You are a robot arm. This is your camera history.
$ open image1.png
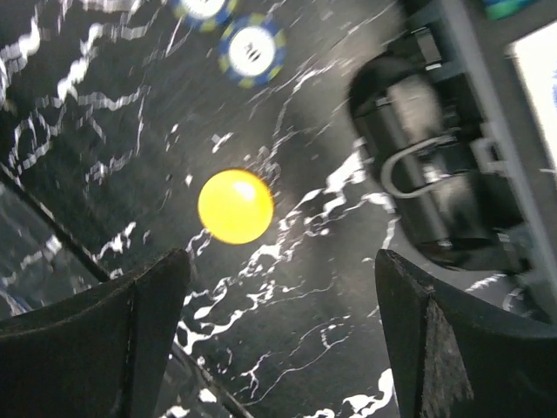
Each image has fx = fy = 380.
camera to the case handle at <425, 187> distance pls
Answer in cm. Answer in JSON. {"value_cm": 21}
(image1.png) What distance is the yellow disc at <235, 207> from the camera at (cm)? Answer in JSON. {"value_cm": 25}
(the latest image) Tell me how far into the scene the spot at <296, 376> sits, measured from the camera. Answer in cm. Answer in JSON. {"value_cm": 29}
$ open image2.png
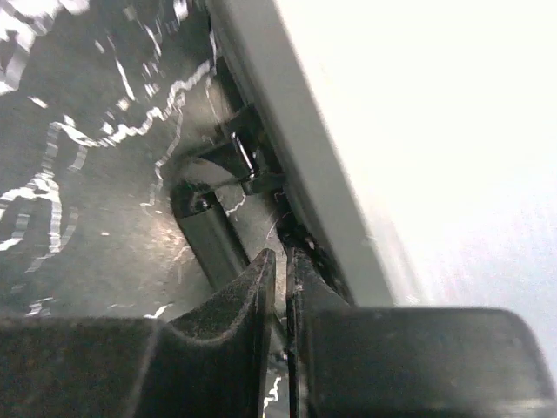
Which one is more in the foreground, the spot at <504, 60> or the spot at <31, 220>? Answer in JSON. {"value": "spot at <504, 60>"}
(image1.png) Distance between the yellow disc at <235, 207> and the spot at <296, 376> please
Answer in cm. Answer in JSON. {"value_cm": 14}
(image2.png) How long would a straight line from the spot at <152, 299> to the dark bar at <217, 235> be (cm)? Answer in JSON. {"value_cm": 6}
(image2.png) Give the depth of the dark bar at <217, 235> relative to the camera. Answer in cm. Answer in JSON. {"value_cm": 19}
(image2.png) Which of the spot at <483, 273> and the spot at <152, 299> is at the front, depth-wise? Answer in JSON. {"value": "spot at <483, 273>"}
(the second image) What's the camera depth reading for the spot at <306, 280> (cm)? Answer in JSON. {"value_cm": 11}
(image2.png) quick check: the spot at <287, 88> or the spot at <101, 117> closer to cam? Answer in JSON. {"value": "spot at <287, 88>"}
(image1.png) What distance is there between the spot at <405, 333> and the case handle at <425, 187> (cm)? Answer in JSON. {"value_cm": 13}
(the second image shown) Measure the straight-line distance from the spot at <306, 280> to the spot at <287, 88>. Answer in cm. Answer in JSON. {"value_cm": 6}
